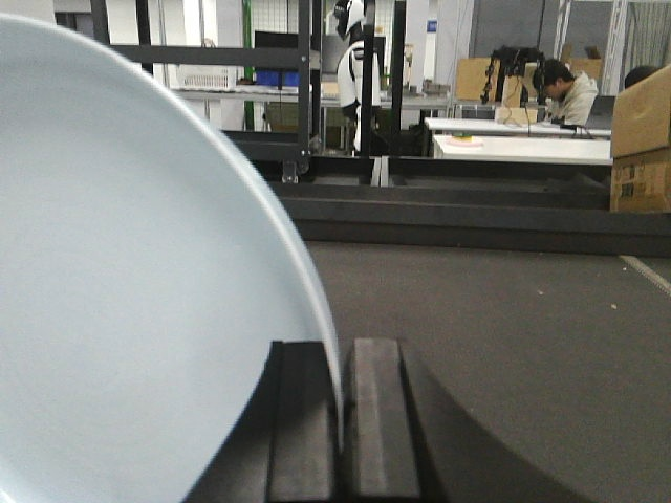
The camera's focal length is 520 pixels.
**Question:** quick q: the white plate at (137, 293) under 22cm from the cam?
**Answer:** yes

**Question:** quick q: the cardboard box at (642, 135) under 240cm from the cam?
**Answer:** yes

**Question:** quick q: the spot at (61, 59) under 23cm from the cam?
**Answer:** yes

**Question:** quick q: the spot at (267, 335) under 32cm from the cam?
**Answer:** yes

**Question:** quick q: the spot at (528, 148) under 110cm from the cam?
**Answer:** no

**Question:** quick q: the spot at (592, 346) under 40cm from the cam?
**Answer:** no

